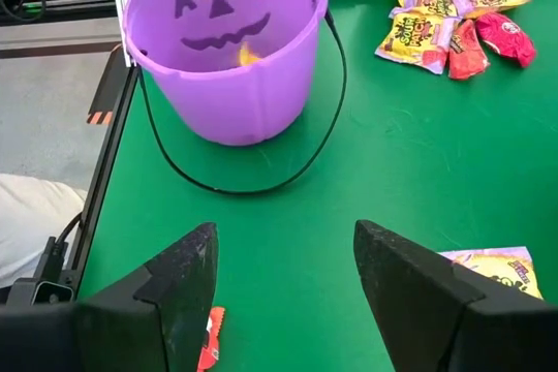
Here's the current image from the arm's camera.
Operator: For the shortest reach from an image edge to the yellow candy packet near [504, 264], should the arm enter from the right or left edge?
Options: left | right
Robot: right
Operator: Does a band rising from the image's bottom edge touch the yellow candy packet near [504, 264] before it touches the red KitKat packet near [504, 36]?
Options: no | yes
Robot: yes
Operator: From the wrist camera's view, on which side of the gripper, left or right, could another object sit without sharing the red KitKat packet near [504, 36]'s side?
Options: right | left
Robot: left
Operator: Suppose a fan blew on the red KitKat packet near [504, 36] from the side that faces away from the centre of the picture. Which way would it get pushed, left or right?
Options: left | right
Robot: left
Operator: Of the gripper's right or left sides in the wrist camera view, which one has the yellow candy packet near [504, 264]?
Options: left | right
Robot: right
